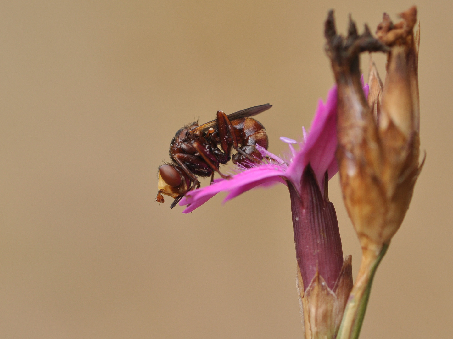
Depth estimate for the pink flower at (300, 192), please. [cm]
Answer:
Roughly 4.3 centimetres.
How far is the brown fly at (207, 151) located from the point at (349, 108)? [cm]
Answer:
Somewhere around 2.0 centimetres.
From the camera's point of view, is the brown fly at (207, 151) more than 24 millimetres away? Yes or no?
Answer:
yes
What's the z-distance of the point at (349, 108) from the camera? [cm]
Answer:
It's roughly 3.5 centimetres from the lens.
